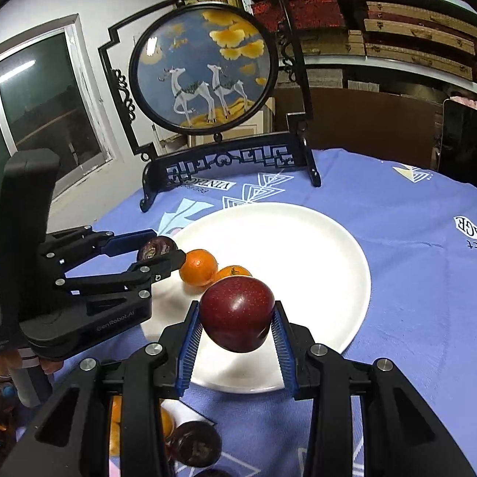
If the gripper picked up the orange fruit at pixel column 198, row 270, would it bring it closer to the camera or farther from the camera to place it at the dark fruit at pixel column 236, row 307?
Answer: closer
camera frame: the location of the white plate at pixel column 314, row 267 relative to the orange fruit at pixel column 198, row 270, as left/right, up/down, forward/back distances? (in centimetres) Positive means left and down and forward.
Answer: (-13.4, -0.3, +1.2)
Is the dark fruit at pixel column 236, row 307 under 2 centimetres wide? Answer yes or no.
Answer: No
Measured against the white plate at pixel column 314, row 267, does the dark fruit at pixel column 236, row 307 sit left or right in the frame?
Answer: left
